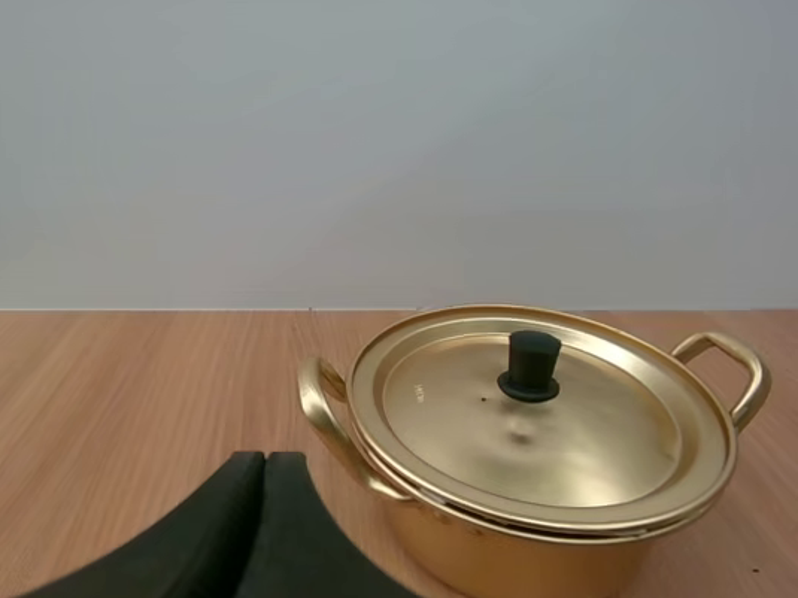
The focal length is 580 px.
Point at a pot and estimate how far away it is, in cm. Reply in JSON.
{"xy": [533, 531], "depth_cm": 20.4}
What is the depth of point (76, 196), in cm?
45.9
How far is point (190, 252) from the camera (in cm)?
48.4
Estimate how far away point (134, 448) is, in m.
0.347
